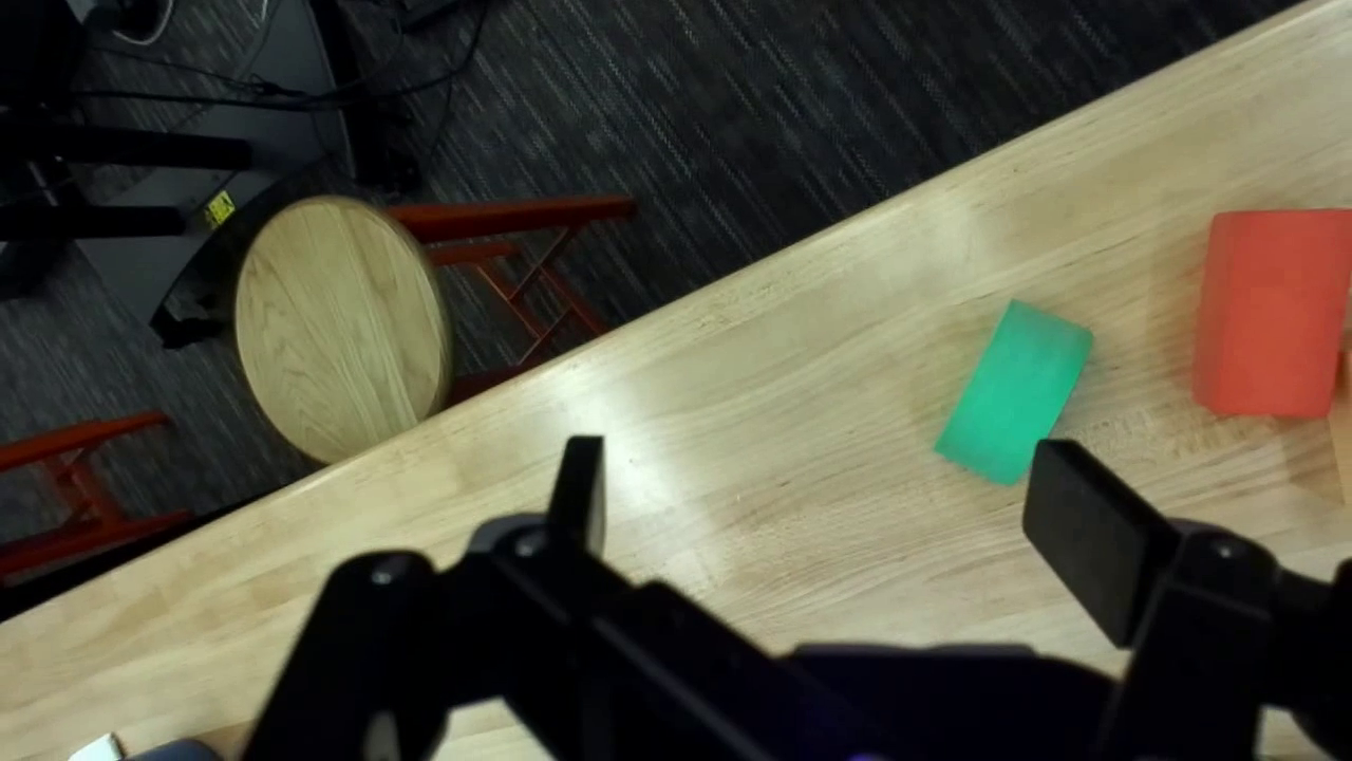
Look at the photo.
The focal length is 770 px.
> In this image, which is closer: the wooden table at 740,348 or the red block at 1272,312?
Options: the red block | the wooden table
the red block
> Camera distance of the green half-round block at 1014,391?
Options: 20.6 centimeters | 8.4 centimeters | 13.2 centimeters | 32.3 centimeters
32.3 centimeters
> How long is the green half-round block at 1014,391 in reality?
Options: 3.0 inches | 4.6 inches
3.0 inches
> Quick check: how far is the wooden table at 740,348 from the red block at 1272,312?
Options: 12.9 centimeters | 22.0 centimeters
22.0 centimeters
